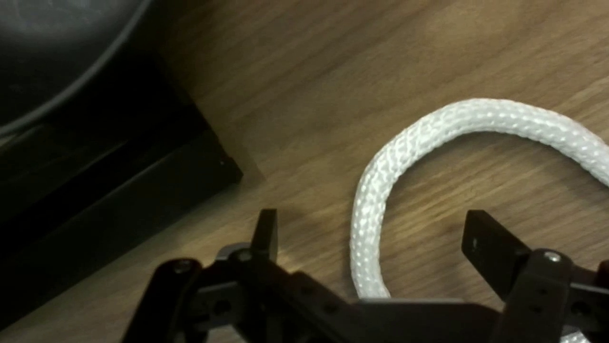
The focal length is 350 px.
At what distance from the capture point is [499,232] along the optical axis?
13.3cm

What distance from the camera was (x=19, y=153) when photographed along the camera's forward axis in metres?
0.148

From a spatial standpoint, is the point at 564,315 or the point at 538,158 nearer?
the point at 564,315

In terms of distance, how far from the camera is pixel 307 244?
0.176 m

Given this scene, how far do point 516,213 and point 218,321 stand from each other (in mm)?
147

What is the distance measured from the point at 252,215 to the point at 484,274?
10.5 cm

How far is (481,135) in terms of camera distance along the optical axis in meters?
0.163

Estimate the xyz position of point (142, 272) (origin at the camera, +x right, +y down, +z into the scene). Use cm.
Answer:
(-8.4, 5.0, 17.8)

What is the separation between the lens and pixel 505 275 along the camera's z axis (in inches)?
5.06

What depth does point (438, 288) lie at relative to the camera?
0.181m

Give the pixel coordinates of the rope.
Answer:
(418,138)

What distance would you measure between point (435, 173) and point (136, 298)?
0.164 m

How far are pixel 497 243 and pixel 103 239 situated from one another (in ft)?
0.553

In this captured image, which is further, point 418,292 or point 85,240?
point 418,292

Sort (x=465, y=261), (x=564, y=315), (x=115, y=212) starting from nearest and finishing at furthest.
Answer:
(x=564, y=315), (x=115, y=212), (x=465, y=261)

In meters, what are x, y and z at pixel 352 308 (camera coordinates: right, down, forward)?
(0.011, 0.033, 0.085)

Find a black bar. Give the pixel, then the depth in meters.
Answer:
[119,199], 0.156 meters

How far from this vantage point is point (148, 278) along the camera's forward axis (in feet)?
0.589

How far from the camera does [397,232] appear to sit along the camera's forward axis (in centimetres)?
17.4
